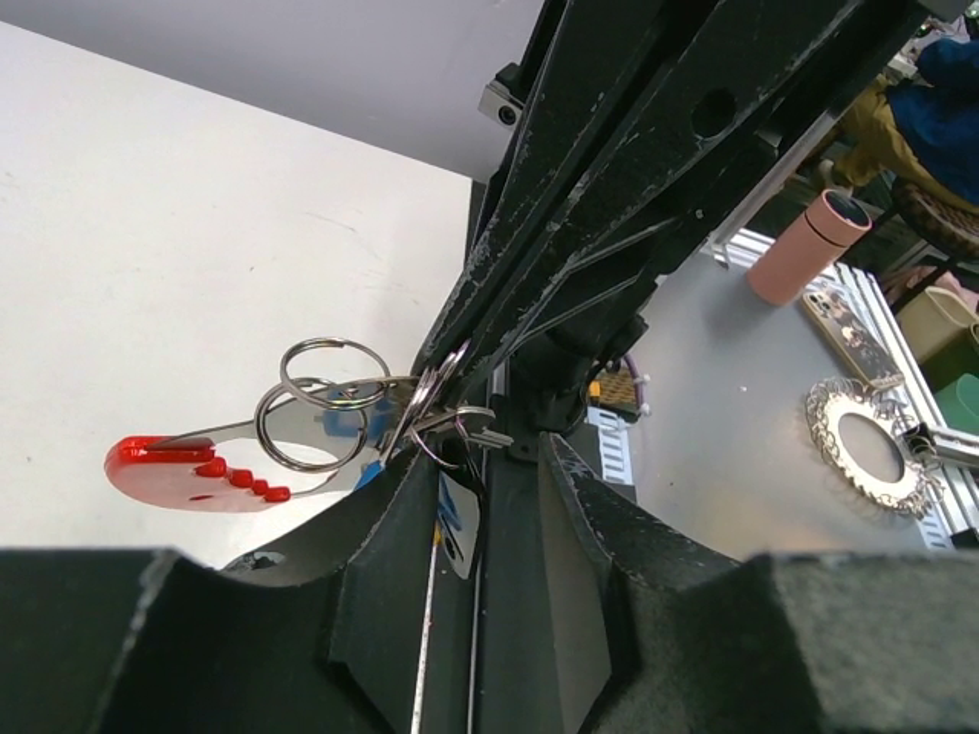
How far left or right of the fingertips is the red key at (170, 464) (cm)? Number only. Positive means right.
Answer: -7.7
